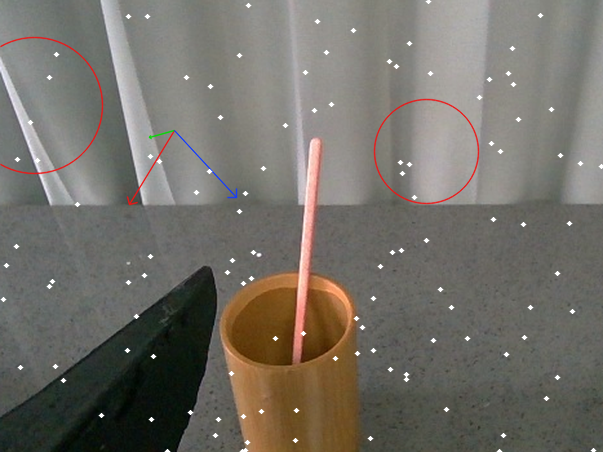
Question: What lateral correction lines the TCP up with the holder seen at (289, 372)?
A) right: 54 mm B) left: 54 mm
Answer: B)

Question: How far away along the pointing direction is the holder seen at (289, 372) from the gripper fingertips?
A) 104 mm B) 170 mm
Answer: A)

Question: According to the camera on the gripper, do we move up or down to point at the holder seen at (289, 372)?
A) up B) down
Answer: B)

